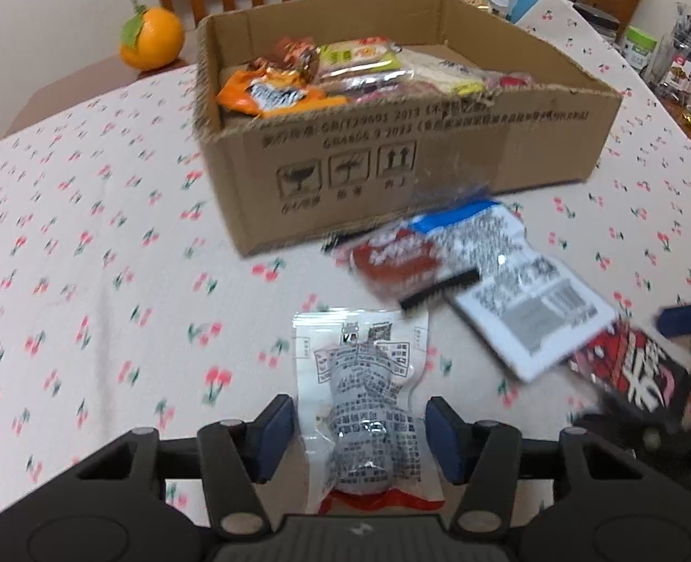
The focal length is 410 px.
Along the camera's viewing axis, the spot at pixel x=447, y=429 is 10.9cm out.
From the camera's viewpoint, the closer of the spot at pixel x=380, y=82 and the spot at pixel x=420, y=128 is the spot at pixel x=420, y=128.
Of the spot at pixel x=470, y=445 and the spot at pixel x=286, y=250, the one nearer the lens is the spot at pixel x=470, y=445.
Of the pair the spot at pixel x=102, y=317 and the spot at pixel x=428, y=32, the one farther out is the spot at pixel x=428, y=32.
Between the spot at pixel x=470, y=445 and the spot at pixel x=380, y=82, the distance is 24.4cm.
